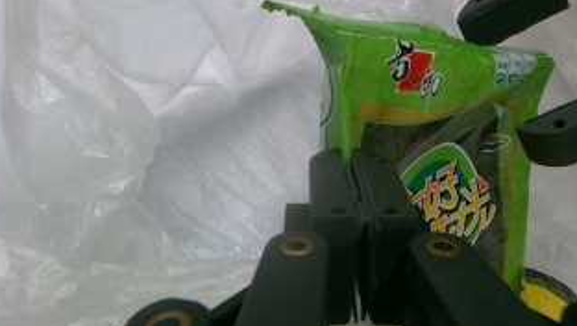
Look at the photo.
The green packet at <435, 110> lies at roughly 0.106 m from the camera.
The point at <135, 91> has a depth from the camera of 0.203 m.
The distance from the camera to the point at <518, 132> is 0.132 m.
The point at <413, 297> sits 0.071 m from the camera.
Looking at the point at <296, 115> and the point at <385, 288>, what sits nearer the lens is the point at <385, 288>.
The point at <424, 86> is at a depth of 0.099 m.
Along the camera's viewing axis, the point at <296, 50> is 0.233 m out.
